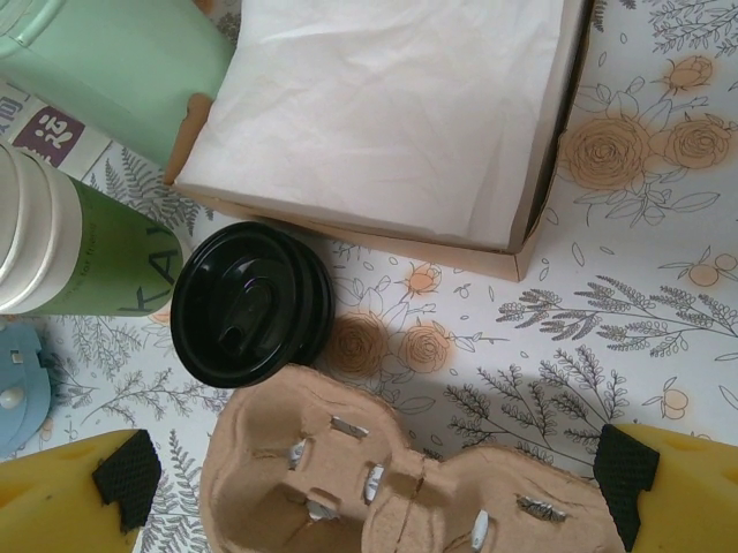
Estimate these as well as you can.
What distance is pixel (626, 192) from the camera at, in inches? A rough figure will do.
9 in.

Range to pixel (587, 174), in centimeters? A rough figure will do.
24 cm.

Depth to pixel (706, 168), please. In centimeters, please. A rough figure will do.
22 cm.

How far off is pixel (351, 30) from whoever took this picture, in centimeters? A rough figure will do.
26 cm.

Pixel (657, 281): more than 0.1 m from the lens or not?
Yes.

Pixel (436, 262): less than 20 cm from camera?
No.

